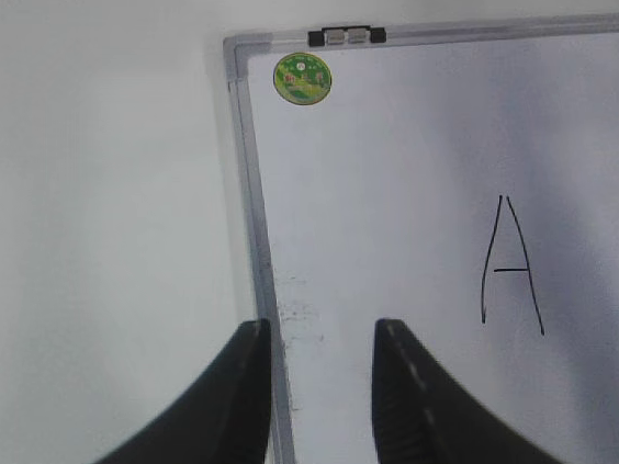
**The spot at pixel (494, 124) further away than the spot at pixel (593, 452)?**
yes

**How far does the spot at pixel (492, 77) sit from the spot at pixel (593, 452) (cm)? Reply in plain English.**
I'd say 34.9cm.

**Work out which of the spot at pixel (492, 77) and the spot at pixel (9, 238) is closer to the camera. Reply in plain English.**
It looks like the spot at pixel (9, 238) is nearer.

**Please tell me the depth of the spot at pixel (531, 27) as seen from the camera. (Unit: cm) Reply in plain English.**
Depth: 55.7cm.

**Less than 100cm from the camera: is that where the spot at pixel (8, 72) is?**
yes

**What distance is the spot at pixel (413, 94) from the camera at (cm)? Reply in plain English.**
Maybe 51.9cm.

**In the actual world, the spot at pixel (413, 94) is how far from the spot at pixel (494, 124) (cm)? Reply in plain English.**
Around 8.4cm.

